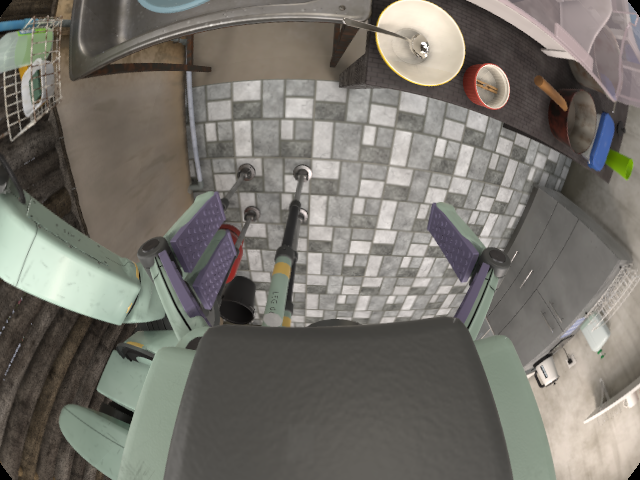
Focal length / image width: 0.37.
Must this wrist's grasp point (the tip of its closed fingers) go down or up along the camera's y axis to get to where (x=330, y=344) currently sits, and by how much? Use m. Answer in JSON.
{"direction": "down", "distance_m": 0.022}

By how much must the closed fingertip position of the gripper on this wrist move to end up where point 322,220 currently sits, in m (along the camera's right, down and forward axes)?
(0.009, -0.100, 1.215)

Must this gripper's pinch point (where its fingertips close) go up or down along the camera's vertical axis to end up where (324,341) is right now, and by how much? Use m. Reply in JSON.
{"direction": "down", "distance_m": 0.022}

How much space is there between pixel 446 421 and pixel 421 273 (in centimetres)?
176.9

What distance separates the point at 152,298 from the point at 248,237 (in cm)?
119.6

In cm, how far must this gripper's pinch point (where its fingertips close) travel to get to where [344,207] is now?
118.3

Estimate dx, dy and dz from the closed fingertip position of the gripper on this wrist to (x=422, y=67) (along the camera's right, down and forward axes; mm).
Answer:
(171, -283, 168)

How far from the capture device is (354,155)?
1.119 metres

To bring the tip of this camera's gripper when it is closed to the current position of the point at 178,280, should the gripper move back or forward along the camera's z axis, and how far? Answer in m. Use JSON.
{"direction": "back", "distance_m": 0.068}

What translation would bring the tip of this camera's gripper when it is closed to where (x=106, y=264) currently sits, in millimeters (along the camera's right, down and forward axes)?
(-240, 39, 50)

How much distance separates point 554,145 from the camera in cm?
35.5

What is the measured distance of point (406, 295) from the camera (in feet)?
5.737

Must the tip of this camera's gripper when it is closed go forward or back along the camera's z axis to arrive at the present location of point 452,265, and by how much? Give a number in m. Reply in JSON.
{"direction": "back", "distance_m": 0.029}

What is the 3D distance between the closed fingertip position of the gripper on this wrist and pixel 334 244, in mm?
1320

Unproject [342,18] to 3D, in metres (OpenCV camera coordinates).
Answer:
(0.032, -0.318, 0.230)

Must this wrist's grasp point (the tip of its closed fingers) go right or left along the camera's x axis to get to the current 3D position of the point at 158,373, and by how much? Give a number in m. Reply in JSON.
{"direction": "left", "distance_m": 0.039}

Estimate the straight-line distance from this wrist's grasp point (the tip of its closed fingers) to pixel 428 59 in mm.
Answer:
386

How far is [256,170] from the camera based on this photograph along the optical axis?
3.820 feet

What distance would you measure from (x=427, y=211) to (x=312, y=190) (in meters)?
0.693

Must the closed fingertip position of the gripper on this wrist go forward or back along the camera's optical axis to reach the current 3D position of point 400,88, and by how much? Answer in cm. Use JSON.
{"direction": "forward", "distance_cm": 20.8}
